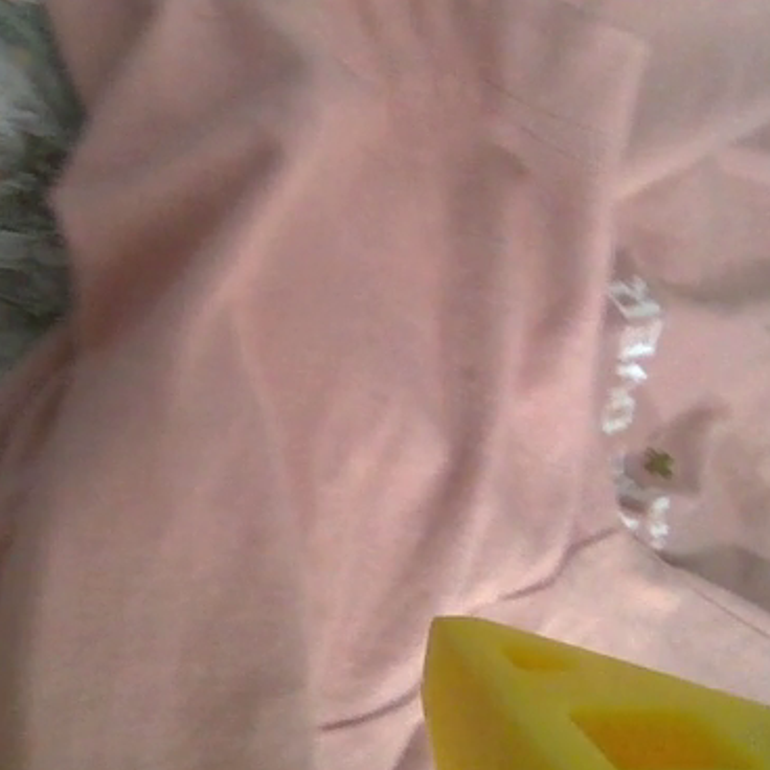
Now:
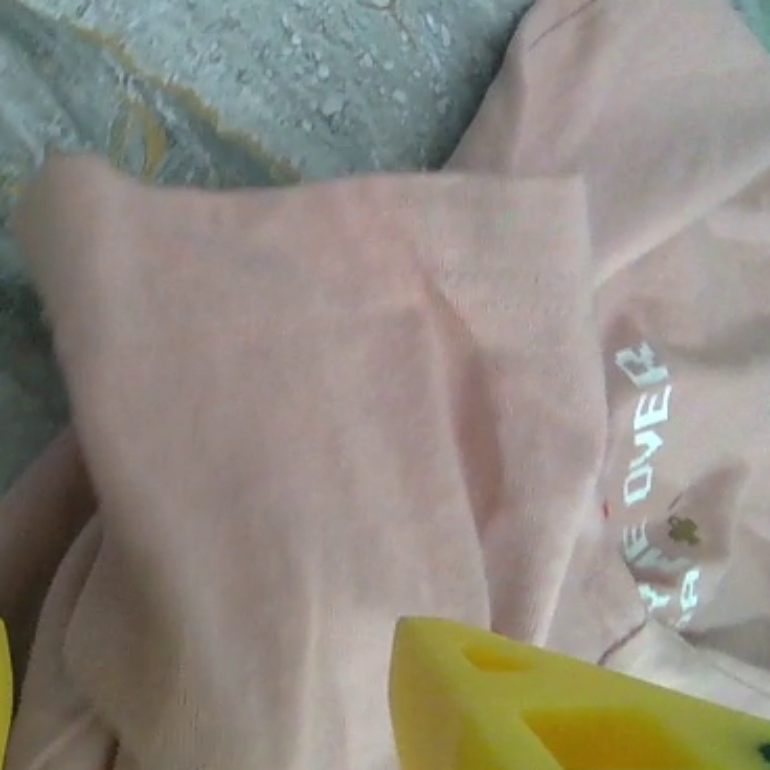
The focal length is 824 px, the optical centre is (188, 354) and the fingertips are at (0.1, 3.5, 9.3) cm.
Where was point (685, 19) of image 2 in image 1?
out of view
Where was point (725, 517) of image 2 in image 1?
[700, 456]
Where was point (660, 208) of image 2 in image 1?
[673, 137]
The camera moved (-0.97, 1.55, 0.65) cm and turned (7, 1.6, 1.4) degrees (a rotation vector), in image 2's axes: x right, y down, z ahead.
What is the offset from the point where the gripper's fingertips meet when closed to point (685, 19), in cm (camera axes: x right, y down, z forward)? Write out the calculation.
In image 1: out of view, so can't triangulate
Estimated depth ≈ 24.2 cm
Right of the camera ≈ 14.8 cm
Down from the camera ≈ -10.0 cm
From the fingertips = (right, down, depth) − fingertips = (14.8, -10.0, 24.2) − (0.1, 3.5, 9.3) = (14.7, -13.5, 14.9) cm
If I closed now, would that point be between the fingertips? no
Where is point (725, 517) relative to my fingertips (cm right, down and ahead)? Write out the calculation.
In image 1: (700, 456)
Lens distortion: small
With the camera's turn undone = (700, 456) rotated by (-7, -1.6, -1.4) degrees = (683, 545)
Parallax in x = 683 − 725 = -42 px
Pixels from centre = 683 − 188 = 495 px
Depth = (focal length × move right − pixels from centre × move ahead) / parallax = (824 × (-0.97) − 495 × 0.65) / (-42) = (-799.28 − 321.75) / (-42) = -1121.03 / (-42) = 26.7 cm
Right of the camera ≈ 17.6 cm
Down from the camera ≈ 5.4 cm
From the fingertips = (right, down, depth) − fingertips = (17.6, 5.4, 26.7) − (0.1, 3.5, 9.3) = (17.5, 1.9, 17.4) cm
If I closed now, would that point be between the fingertips? no
